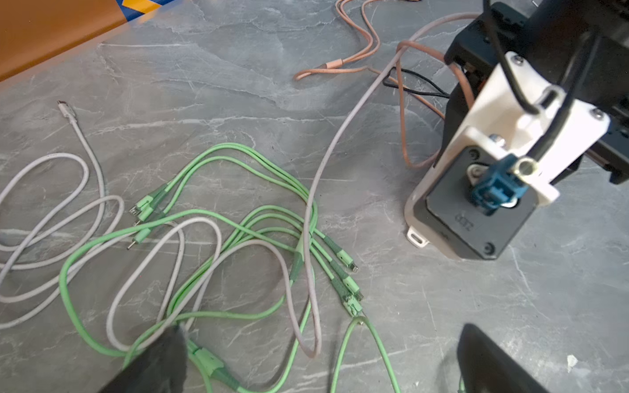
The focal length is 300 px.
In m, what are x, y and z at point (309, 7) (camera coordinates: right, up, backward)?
(-0.007, 0.259, -0.416)

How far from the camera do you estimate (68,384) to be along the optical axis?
0.24m

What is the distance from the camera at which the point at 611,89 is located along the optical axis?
4.86 inches

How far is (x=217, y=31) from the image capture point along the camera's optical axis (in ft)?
1.29

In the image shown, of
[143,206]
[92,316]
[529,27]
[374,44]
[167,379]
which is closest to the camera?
[167,379]

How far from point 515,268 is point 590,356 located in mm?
77

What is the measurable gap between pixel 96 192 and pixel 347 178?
0.804 feet

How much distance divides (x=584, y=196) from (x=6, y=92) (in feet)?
2.11

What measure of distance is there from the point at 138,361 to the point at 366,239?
222 millimetres

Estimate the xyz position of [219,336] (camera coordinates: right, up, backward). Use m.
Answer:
(-0.075, -0.103, -0.250)

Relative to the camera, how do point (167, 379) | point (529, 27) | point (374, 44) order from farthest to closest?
point (374, 44), point (529, 27), point (167, 379)

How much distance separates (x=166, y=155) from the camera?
1.031 ft

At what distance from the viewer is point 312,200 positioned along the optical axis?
0.28m

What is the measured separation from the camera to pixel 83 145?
316 millimetres

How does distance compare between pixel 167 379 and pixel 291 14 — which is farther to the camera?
pixel 291 14

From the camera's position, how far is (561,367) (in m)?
0.24

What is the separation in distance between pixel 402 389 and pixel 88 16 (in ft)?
1.78

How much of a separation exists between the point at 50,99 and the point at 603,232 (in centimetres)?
60.0

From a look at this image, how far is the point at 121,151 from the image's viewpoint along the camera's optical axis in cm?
31.6

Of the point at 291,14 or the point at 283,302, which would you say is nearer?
the point at 283,302

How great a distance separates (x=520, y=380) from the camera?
0.239 feet

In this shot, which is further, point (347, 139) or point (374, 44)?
point (374, 44)

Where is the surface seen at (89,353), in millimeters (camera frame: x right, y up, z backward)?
(-172, -112, -245)
